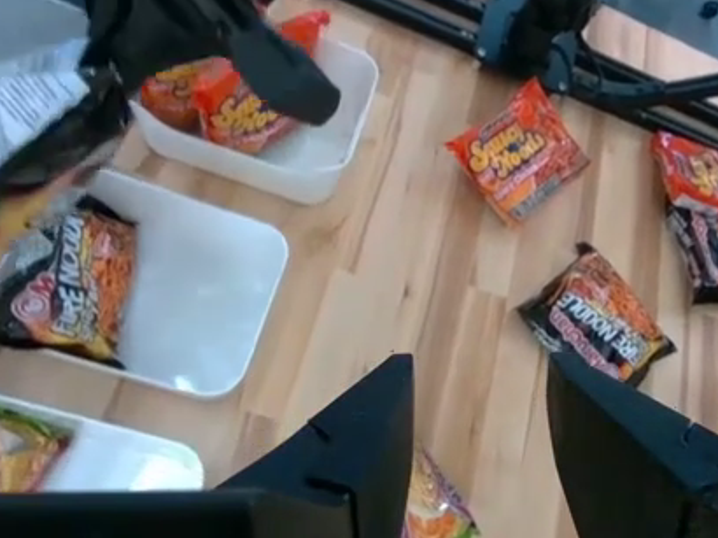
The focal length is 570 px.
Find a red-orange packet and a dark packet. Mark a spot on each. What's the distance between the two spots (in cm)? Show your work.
Red-orange packet: at (520, 155), depth: about 59.8 cm
Dark packet: at (587, 318), depth: about 56.3 cm
Difference in the image plane: about 18.0 cm
Depth difference = 59.8 - 56.3 = 3.5 cm
Distance = sqrt(difference in the image plane^2 + depth difference^2) = sqrt(18.0^2 + 3.5^2) = 18.3 cm
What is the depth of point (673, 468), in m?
0.063
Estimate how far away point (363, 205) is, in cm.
57.4
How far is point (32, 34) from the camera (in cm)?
139.5
